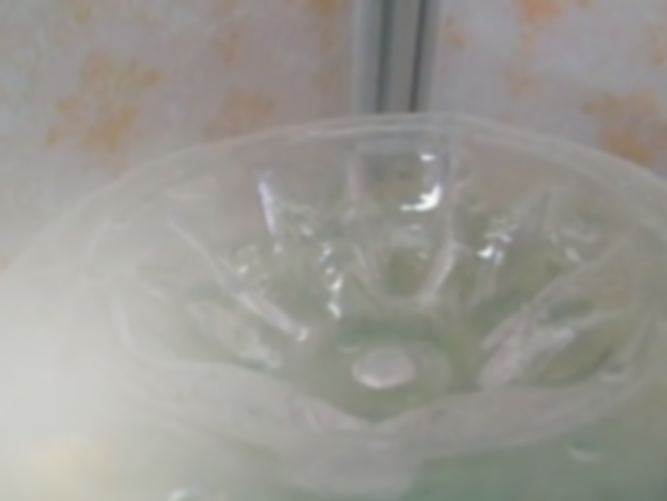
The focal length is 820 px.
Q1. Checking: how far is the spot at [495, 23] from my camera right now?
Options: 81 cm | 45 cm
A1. 45 cm

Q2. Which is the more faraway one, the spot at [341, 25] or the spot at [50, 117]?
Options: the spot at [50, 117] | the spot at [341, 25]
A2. the spot at [341, 25]

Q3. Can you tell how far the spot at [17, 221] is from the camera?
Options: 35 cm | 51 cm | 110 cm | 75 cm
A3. 35 cm

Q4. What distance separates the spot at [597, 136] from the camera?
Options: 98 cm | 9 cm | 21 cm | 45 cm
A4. 45 cm

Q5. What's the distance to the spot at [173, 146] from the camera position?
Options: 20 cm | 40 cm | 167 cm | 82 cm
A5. 40 cm

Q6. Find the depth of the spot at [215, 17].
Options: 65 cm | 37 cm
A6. 37 cm

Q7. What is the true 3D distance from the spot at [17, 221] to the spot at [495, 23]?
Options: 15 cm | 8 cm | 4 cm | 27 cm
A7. 27 cm

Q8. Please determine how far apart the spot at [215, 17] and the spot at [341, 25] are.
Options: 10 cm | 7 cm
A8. 10 cm

